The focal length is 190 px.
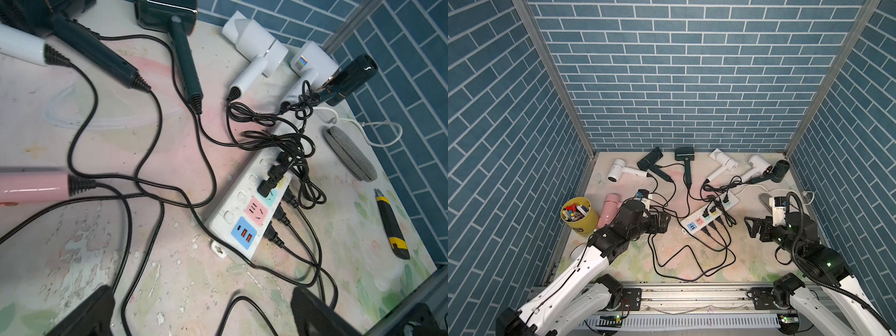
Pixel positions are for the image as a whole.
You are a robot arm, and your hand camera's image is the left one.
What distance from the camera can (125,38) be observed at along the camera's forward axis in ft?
1.149

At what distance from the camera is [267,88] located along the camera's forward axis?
19.57 inches

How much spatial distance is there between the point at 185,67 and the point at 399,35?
0.657 metres

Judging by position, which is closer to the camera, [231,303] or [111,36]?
[231,303]

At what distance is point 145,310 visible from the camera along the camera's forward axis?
206 millimetres

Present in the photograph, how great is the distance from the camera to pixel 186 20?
1.245 feet

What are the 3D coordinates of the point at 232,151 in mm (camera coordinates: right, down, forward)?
(15, -28, 367)

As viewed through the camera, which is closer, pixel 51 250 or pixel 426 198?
pixel 51 250

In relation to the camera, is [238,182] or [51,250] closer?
[51,250]

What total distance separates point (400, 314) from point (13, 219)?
2.179 ft

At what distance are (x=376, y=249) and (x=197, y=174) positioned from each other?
43.9 cm

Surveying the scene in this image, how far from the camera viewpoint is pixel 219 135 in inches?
14.44

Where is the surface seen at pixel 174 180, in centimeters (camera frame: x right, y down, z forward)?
(-8.0, 1.9, 28.7)

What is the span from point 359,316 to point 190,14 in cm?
61.6

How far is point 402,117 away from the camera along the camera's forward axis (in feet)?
2.077

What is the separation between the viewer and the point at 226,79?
439 mm

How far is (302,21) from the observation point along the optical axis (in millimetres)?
634
